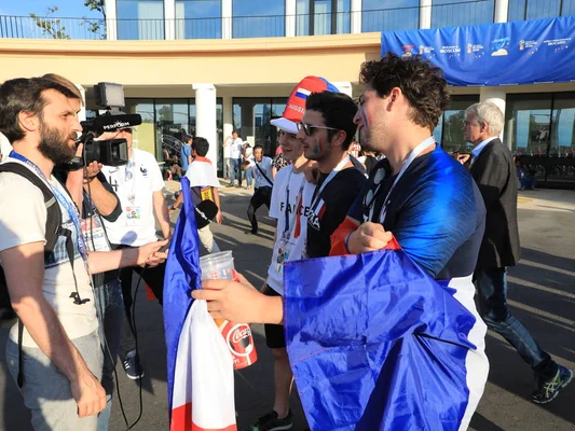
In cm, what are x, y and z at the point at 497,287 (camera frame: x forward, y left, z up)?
(343, -159, -54)

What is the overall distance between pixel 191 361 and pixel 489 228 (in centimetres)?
274

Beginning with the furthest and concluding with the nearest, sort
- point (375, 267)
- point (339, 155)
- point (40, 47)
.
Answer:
1. point (40, 47)
2. point (339, 155)
3. point (375, 267)

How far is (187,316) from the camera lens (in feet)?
5.03

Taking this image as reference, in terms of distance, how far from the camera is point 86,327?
1999 mm

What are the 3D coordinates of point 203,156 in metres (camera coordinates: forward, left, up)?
(6.85, 1.25, 0.87)

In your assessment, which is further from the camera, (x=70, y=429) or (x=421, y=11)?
(x=421, y=11)

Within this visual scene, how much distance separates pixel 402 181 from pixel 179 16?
20.7m

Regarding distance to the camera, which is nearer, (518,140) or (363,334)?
(363,334)

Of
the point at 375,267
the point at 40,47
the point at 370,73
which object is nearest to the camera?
the point at 375,267

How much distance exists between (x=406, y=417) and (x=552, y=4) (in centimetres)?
1949

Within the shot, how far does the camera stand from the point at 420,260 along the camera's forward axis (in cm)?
133

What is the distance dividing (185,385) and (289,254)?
1497 millimetres

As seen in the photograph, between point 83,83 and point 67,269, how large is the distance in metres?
17.4

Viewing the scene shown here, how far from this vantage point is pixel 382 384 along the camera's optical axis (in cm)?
142

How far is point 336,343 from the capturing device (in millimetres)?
1364

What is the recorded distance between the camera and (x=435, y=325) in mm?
1357

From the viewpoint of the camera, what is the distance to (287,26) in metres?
18.9

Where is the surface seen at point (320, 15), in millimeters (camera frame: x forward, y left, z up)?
(19041, -1395, 8316)

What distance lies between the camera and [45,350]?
5.44 feet

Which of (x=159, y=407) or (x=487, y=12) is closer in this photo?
(x=159, y=407)

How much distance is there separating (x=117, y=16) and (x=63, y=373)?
827 inches

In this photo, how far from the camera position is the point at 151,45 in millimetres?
16700
